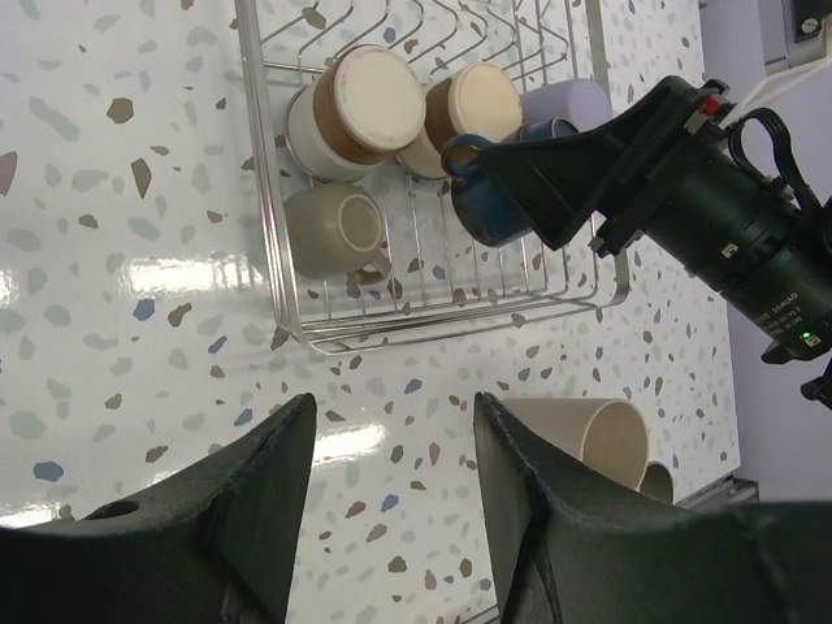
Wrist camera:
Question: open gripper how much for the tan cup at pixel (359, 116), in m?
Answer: about 0.064 m

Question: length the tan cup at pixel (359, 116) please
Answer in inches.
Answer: about 4.0 in

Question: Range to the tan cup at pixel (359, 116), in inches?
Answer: about 12.2 in

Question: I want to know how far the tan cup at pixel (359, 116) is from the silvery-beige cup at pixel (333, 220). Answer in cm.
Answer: about 6.6 cm

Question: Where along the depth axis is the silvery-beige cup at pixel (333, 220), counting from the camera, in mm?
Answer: about 329 mm

